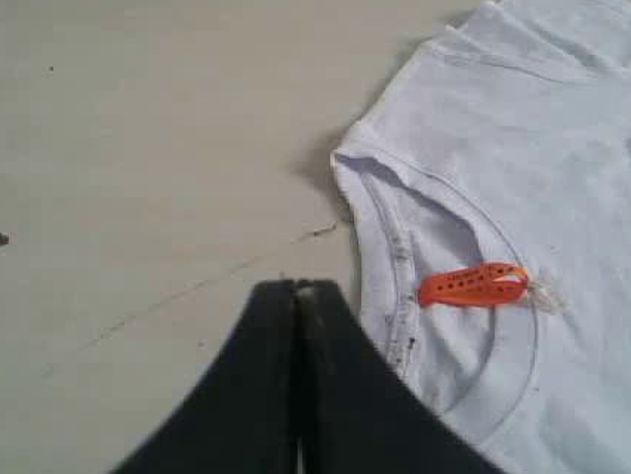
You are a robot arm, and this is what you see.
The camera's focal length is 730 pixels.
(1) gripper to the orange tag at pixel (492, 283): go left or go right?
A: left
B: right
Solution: B
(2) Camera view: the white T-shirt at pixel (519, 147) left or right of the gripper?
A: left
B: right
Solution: B
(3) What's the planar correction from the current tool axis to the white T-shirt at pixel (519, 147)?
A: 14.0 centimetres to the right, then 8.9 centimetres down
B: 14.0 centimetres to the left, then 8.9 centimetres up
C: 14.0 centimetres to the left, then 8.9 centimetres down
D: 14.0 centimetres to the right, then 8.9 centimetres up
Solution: A
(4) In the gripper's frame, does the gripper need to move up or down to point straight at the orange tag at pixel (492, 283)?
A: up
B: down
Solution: B
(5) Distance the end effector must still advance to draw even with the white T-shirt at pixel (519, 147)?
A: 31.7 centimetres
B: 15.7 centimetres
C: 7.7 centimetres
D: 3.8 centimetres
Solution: A
